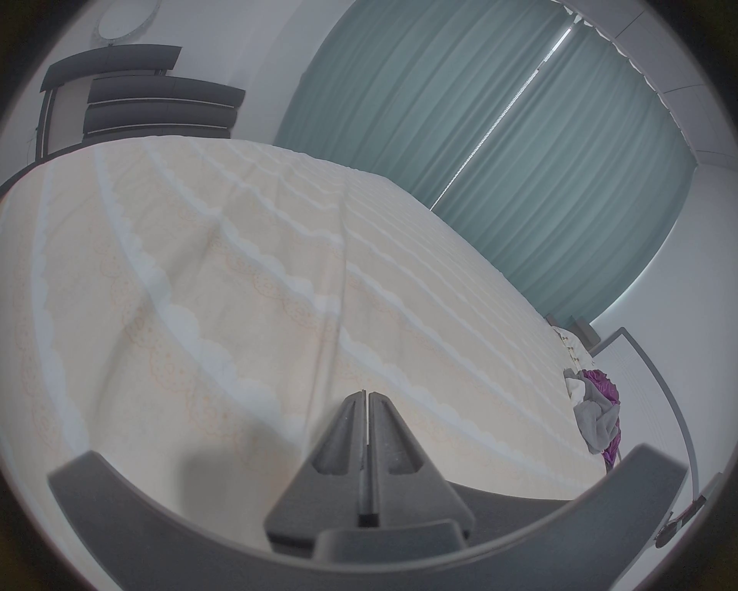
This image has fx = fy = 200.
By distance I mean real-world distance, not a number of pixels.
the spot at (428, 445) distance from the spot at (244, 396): 12 cm
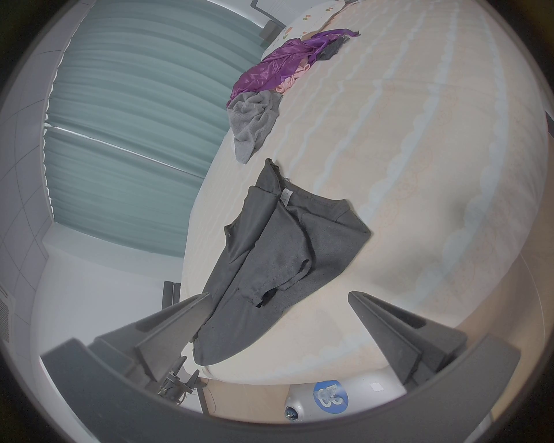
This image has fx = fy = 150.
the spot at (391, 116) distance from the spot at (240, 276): 32 cm
